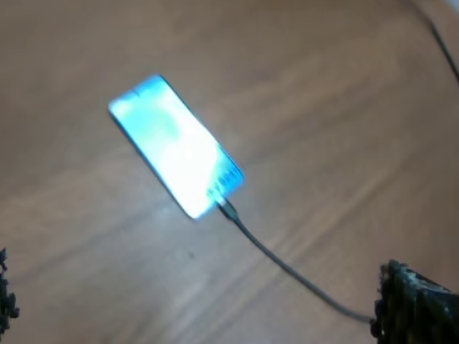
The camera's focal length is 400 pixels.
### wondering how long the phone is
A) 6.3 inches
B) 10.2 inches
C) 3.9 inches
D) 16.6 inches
A

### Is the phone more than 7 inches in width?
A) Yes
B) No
B

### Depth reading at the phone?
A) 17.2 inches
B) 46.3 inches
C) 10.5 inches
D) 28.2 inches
A

